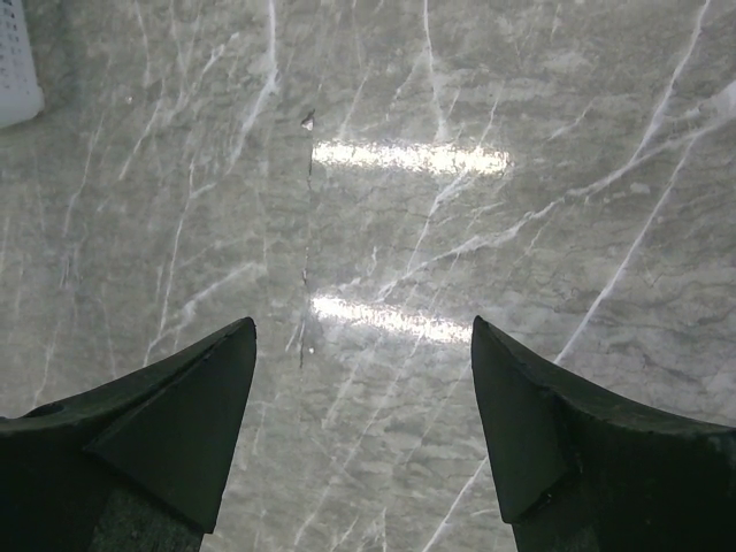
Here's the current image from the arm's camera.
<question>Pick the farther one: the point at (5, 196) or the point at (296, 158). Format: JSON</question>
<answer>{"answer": "point at (5, 196)"}</answer>
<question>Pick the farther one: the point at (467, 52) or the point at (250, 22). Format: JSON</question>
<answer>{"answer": "point at (250, 22)"}</answer>
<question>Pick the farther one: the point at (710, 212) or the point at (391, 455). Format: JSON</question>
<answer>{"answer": "point at (391, 455)"}</answer>
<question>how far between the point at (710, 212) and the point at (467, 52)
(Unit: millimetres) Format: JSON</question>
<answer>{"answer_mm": 150}</answer>
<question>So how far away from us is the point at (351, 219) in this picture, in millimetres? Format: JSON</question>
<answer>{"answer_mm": 300}</answer>
